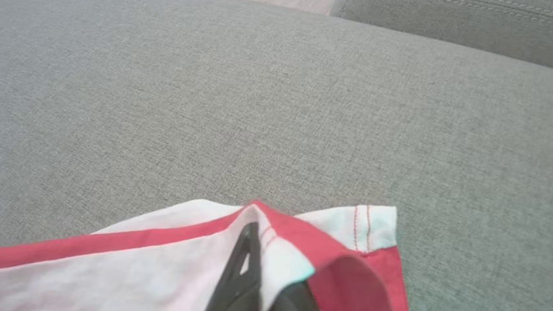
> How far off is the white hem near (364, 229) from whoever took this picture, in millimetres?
145 mm
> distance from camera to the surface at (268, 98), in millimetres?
216 mm
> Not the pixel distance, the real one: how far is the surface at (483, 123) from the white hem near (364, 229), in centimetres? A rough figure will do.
10 cm
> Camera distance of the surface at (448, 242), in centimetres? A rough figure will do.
15 cm
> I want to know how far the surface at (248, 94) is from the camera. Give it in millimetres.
221 mm
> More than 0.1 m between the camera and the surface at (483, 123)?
Yes
